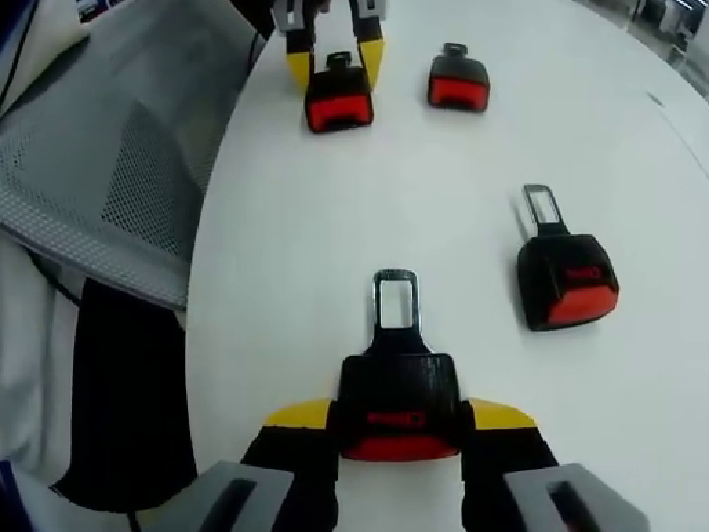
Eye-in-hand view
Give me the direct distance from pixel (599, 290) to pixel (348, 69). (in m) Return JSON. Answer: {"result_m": 0.249}
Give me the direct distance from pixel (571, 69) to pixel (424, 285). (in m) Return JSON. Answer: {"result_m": 0.431}
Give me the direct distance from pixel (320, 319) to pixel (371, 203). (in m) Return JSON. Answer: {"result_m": 0.080}
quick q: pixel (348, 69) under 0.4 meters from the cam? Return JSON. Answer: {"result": true}
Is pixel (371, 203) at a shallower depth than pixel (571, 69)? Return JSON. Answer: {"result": true}
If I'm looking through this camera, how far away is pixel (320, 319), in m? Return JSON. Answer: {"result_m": 0.152}
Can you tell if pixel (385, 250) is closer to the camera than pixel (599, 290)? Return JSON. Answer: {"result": false}
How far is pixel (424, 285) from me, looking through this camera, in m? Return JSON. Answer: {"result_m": 0.153}
